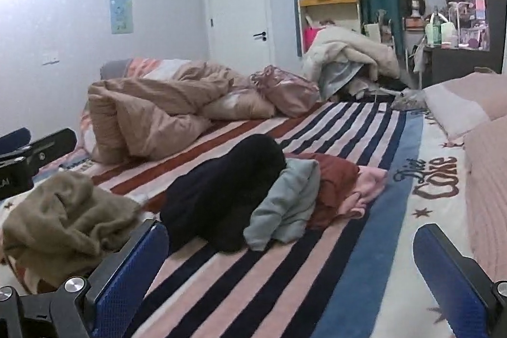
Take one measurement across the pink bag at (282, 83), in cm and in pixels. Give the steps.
Actual size ≈ 26.3 cm
Endpoints: (265, 67), (310, 109)
Apparent size = √((310 − 265)² + (109 − 67)²) = 62 px
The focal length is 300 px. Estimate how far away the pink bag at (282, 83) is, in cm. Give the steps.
Distance from the camera = focal length × actual size ÷ apparent size = 300 × 26.3 ÷ 62 = 127.3 cm
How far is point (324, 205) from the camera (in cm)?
50.7
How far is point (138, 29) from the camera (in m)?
2.617
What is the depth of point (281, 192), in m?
0.481
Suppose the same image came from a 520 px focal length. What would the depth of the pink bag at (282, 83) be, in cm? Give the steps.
Distance from the camera = focal length × actual size ÷ apparent size = 520 × 26.3 ÷ 62 = 220.6 cm
